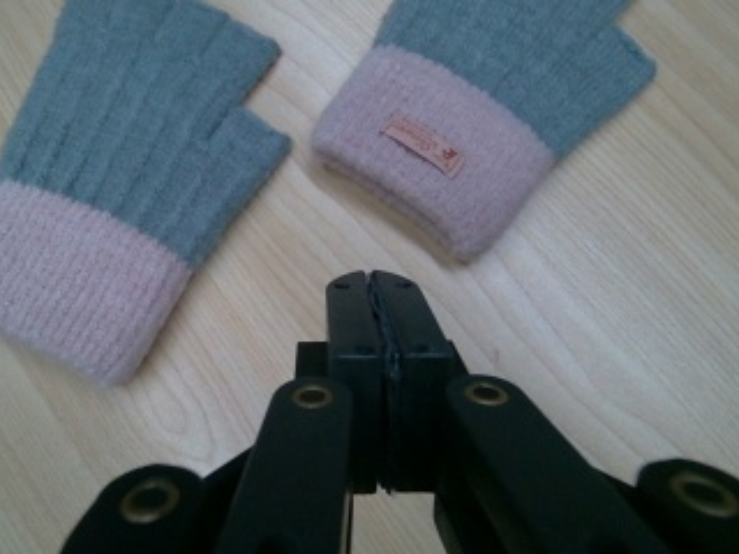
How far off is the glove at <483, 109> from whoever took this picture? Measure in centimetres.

It's about 19.0cm away.

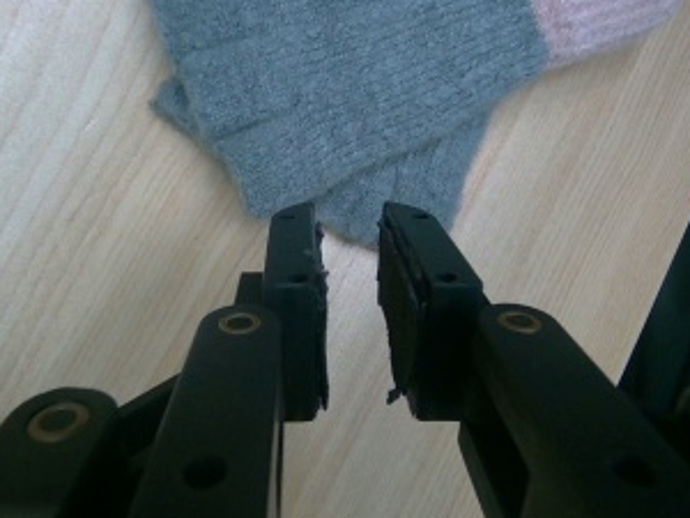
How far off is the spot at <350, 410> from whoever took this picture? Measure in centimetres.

It's about 15.2cm away.

